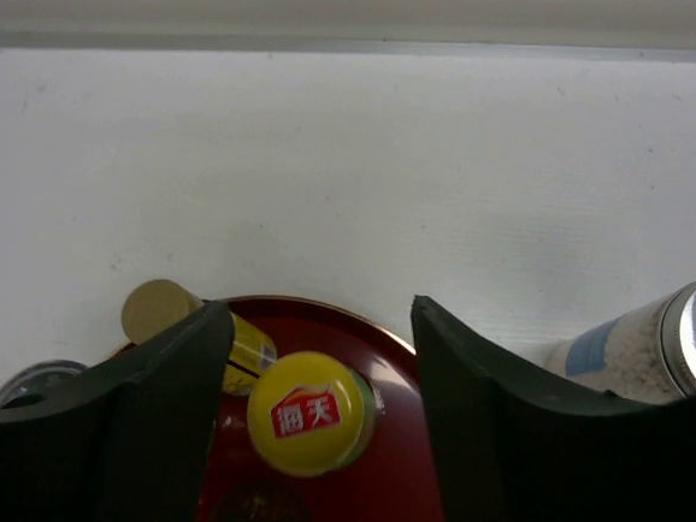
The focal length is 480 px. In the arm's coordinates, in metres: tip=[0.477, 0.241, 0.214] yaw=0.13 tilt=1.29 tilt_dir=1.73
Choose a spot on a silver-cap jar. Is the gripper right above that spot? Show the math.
Silver-cap jar: at (653, 355)
Going straight down, the gripper lands at: (354, 387)
Offset right in the image ≈ 0.129 m
Offset up in the image ≈ -0.006 m (measured in the arm's xy plane; from this camera angle, the point appears above the landing spot)
Image right, in the arm's axes = (cos(yaw), sin(yaw)) = (cos(0.13), sin(0.13)) = (0.992, 0.130)
Image up, in the arm's axes = (-sin(yaw), cos(yaw)) = (-0.130, 0.992)
Move = offset right · image right + offset up · image up = 0.129 · (0.992, 0.130) + (-0.006) · (-0.130, 0.992) = (0.129, 0.011) m
New position = tip + move = (0.477, 0.241) + (0.129, 0.011) = (0.606, 0.252) m
Distance to move = √(0.129² + 0.011²) = 0.129 m
Lined up (within 0.02 m)? 0.129 ≥ 0.02, so no
